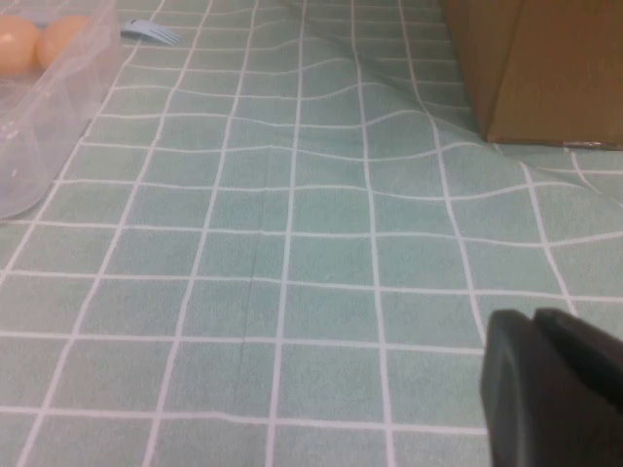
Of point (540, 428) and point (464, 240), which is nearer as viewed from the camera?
point (540, 428)

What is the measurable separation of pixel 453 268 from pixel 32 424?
0.211m

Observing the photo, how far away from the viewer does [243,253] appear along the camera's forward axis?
31.9 centimetres

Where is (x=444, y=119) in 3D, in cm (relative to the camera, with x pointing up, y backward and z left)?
(8.9, -43.4, -10.3)

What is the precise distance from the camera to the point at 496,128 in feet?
1.310

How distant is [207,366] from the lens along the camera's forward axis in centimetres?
26.4

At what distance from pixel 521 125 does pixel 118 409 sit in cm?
30.5

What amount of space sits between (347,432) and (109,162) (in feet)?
0.775

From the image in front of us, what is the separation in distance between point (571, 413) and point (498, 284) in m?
0.238

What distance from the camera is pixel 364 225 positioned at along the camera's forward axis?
337 millimetres

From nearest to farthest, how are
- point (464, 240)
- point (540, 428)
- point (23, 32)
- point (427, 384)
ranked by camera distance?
point (540, 428), point (427, 384), point (464, 240), point (23, 32)

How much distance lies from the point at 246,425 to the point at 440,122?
10.31 inches

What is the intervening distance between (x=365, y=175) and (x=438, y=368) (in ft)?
0.485

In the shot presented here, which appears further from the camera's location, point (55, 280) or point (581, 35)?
point (581, 35)

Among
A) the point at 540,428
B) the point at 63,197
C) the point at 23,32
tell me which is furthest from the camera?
the point at 23,32

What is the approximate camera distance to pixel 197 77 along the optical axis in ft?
1.536

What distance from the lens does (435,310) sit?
29.0 centimetres

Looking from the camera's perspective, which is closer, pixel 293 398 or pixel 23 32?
pixel 293 398

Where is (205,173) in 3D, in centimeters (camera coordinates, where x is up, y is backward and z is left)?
(4.2, -37.2, 6.2)

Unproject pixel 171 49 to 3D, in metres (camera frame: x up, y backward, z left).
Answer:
(0.163, -0.505, 0.112)

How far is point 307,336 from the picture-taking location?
0.277 m

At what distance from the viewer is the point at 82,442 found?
237mm

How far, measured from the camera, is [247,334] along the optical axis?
0.912 ft
